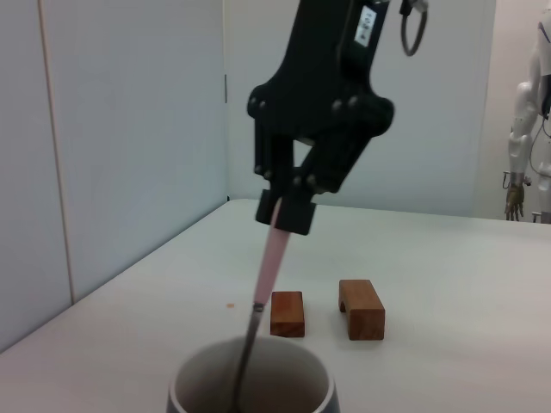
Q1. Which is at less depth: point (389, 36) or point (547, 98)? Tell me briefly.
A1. Point (389, 36) is closer.

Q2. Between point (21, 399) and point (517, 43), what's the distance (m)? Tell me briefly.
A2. I get 2.60 m.

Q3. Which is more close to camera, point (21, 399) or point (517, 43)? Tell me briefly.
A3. I'd say point (21, 399).

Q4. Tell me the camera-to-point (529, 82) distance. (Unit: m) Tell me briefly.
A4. It's roughly 2.30 m from the lens.

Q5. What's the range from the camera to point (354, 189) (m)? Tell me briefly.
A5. Estimated at 0.87 m.

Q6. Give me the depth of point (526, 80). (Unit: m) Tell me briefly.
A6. Looks like 2.42 m.

